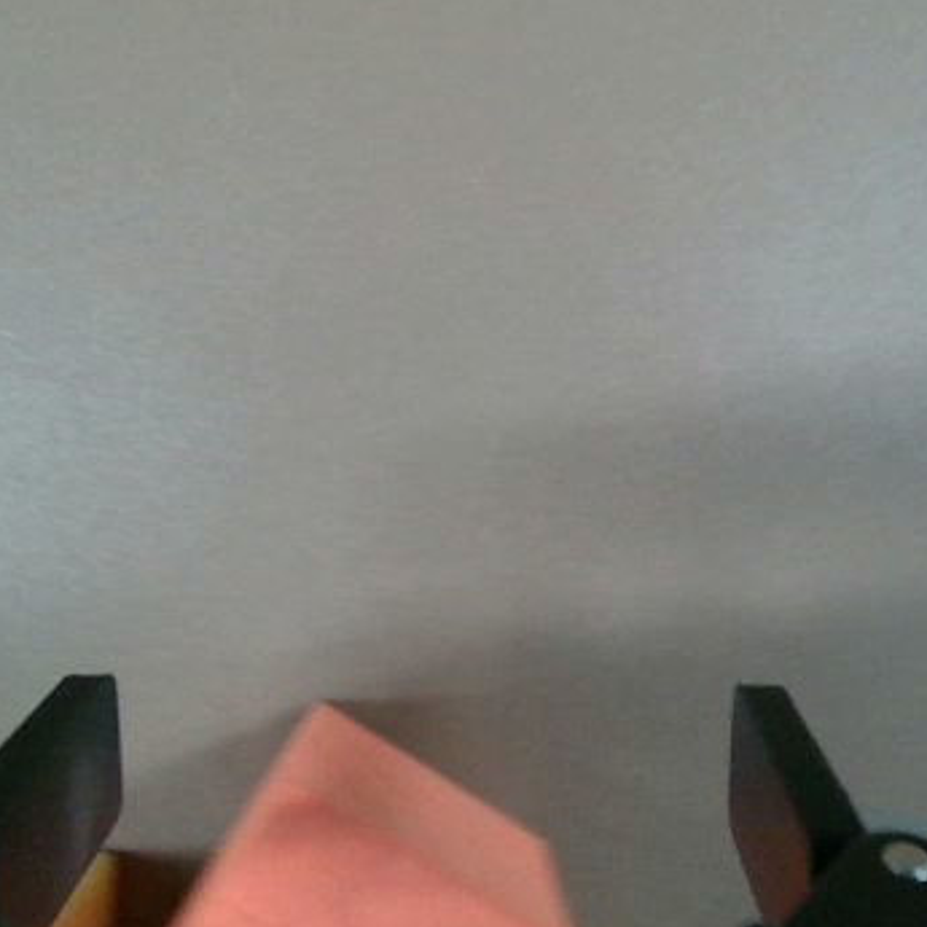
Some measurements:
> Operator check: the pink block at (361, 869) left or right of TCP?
left
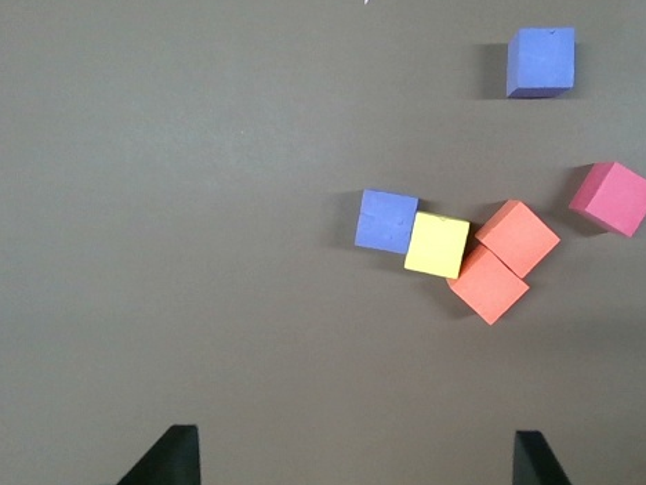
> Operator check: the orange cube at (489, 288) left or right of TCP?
right
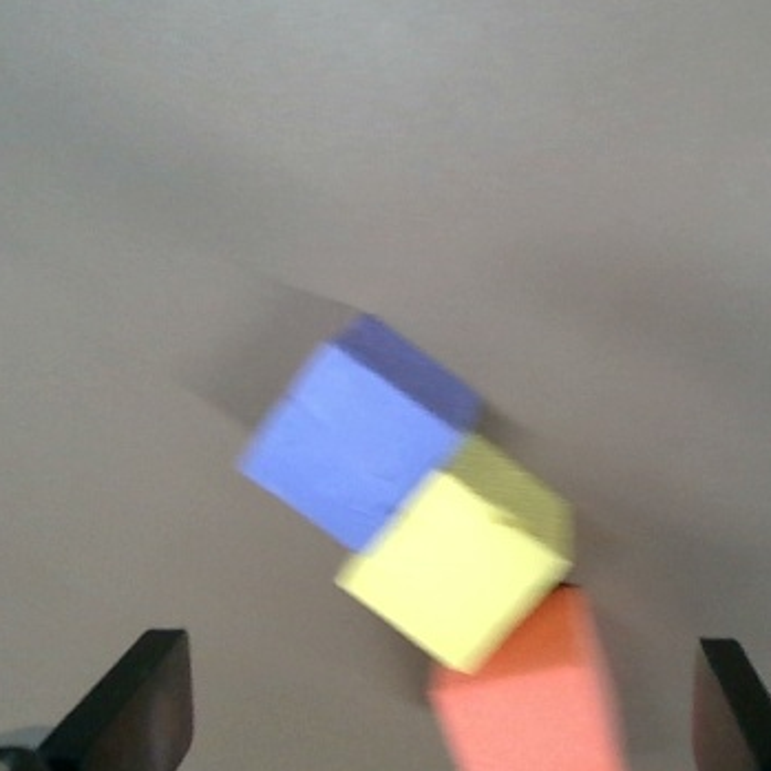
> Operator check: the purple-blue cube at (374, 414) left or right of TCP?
left
